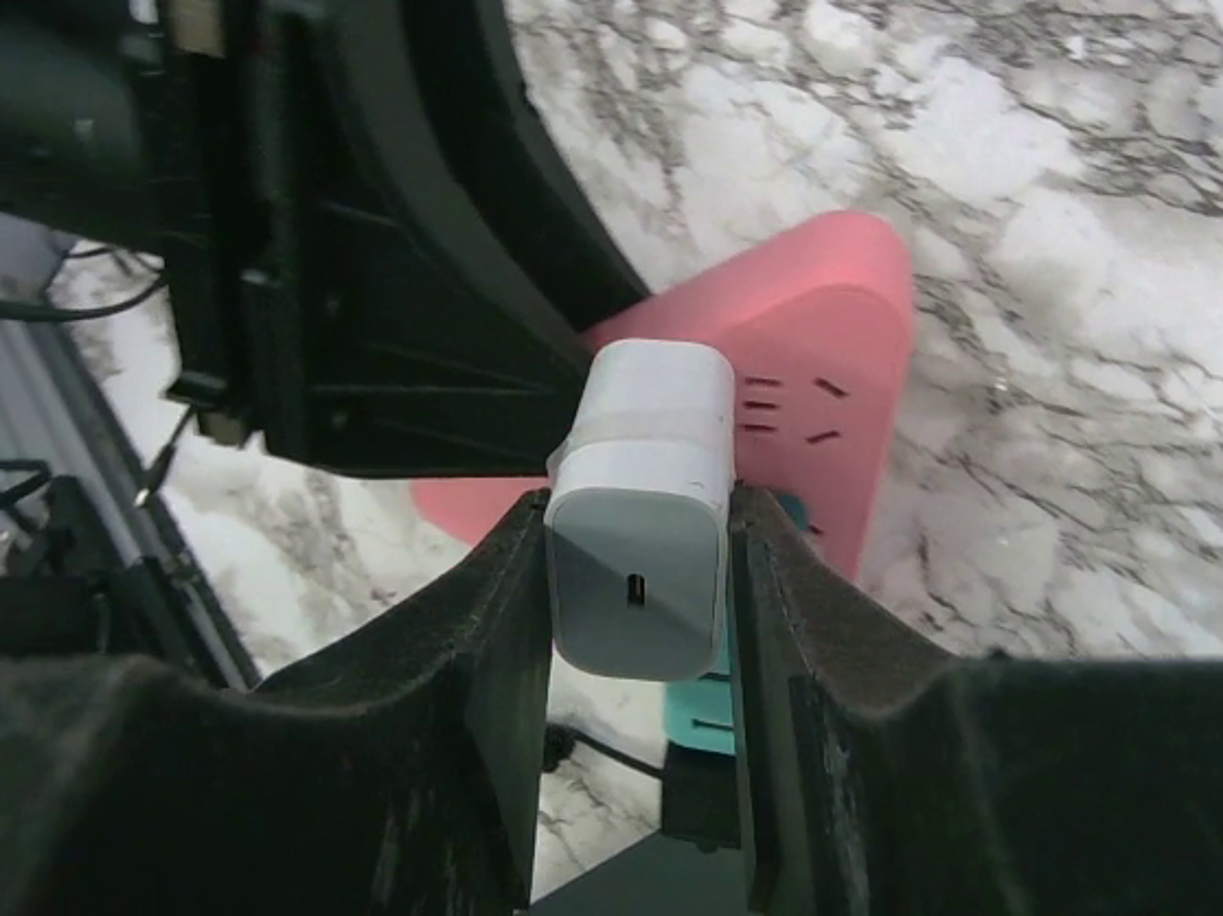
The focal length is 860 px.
- If you rotated this photo by 180 degrees, would the pink socket strip be the lower of the two, compared with the white plug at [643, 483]?
- yes
- In image coordinates where y increases downward, which object has the bigger y value: the white plug or the pink socket strip?
- the white plug
